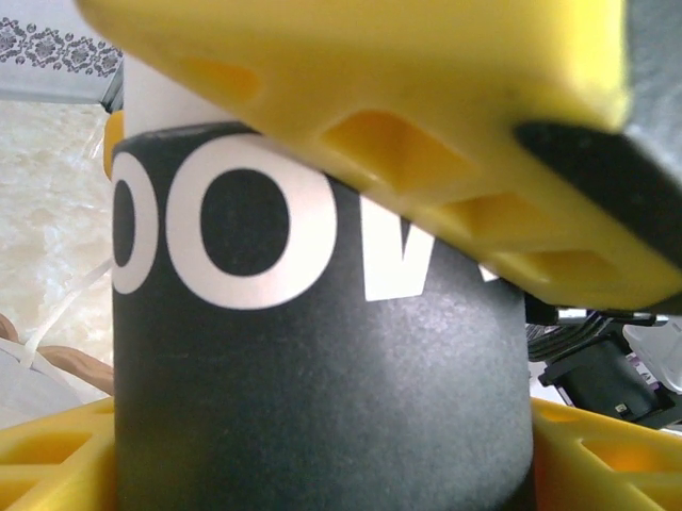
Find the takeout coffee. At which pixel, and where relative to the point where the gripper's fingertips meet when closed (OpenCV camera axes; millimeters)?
[320, 374], offset (-2, -21, -47)

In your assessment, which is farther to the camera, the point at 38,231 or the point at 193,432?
the point at 38,231

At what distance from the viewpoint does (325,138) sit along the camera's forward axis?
0.122 ft

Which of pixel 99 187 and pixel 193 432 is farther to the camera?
pixel 99 187

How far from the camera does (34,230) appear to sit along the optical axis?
20.42 inches

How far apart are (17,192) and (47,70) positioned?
0.272 meters

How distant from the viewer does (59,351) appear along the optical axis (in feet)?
1.228

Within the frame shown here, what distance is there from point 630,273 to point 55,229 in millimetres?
636

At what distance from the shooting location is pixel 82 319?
488mm

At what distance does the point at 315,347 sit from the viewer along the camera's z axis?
0.153 feet

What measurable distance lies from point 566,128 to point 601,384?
41.9 centimetres

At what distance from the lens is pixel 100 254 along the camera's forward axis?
563 mm

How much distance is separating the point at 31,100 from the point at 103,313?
1.351ft

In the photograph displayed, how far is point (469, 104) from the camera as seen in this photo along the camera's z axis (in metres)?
0.026

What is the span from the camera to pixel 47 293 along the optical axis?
47.9 centimetres

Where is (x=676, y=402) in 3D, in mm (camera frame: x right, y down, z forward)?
(285, 120, 345)

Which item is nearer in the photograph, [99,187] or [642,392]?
[642,392]

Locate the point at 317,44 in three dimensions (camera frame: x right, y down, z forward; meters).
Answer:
(-0.001, -0.014, 0.027)
